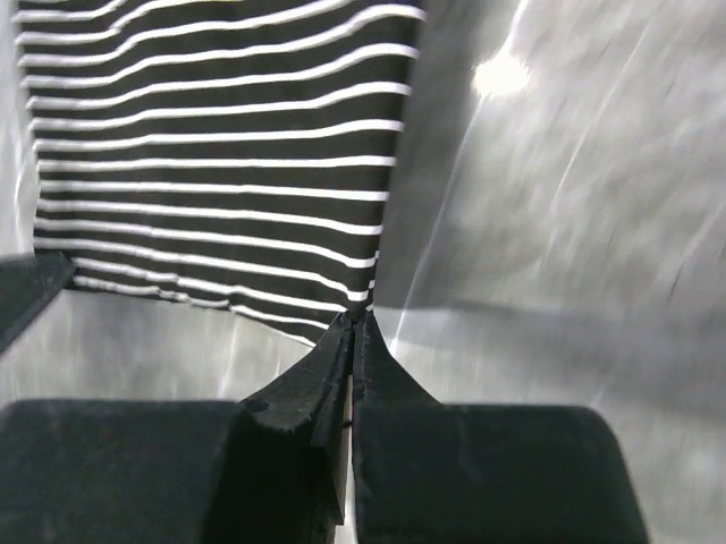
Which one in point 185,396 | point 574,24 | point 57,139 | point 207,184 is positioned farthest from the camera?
point 185,396

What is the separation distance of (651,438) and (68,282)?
0.884 feet

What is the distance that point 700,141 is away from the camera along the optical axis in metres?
0.12

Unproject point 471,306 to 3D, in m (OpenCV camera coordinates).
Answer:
(0.037, 0.014, 0.165)

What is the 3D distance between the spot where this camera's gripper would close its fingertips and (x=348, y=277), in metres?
0.02

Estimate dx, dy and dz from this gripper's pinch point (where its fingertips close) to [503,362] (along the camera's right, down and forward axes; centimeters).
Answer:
(5.4, 1.6, 1.6)

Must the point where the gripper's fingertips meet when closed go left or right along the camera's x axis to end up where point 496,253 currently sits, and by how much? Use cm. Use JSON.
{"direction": "right", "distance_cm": 4.9}

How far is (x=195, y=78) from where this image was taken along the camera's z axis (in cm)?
18.2

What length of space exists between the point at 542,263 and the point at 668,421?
0.07 m

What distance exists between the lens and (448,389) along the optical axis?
0.587ft

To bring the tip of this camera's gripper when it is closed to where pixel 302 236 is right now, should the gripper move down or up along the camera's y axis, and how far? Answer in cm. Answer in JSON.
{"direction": "up", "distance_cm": 3.2}

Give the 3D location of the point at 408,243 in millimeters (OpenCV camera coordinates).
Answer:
(14, -10, 170)

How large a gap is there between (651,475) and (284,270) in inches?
6.04

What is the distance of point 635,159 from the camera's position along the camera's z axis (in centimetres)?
12.8

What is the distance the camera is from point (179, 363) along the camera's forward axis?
26.2 cm

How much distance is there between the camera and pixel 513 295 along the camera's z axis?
0.513 ft

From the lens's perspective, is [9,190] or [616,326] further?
[9,190]

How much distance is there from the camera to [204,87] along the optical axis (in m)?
0.18

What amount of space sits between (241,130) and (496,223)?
10.7 centimetres

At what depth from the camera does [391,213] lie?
17.1 centimetres

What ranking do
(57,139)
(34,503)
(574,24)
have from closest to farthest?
(34,503), (574,24), (57,139)

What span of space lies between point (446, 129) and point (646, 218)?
0.223 feet

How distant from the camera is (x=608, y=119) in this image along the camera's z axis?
129 mm

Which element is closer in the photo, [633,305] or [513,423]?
[513,423]

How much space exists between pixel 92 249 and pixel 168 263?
4.8cm

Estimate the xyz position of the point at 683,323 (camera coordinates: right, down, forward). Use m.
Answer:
(0.094, 0.016, 0.134)

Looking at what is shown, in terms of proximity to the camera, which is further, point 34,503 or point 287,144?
point 287,144
